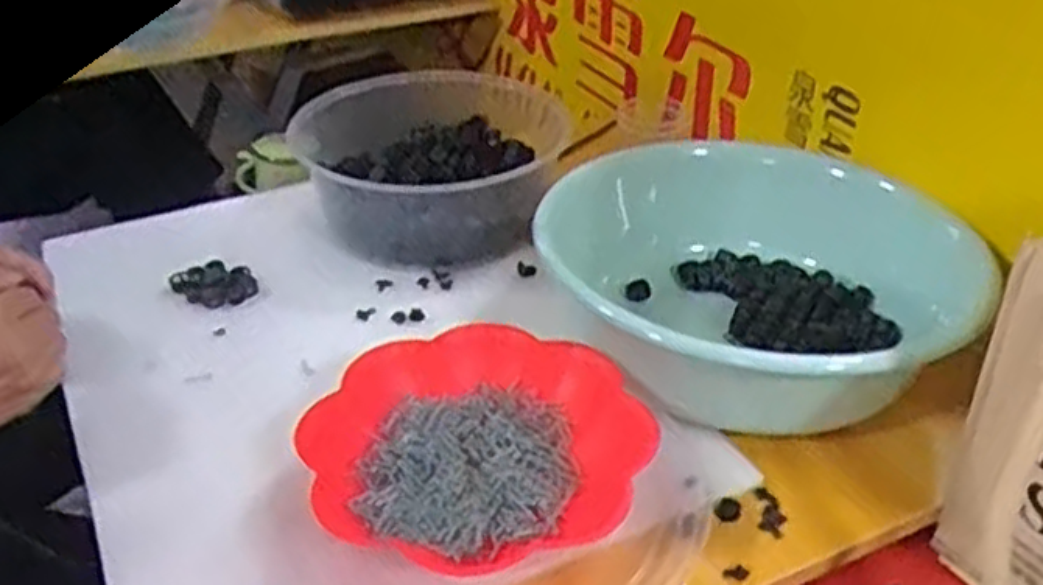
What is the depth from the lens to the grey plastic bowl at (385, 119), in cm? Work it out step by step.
Edges: (284, 136), (571, 136)
Actual size across the line of sight ~ 25.8 cm
Apparent size = 571 - 284 = 287 px
Focal length ~ 1000 px
Depth = focal length * actual size / apparent size = 1000 * 25.8 / 287 = 89.9 cm
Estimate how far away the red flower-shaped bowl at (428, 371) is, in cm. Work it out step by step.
Edges: (292, 439), (659, 439)
Actual size across the line of sight ~ 21.9 cm
Apparent size = 659 - 292 = 367 px
Depth = focal length * actual size / apparent size = 1000 * 21.9 / 367 = 59.7 cm
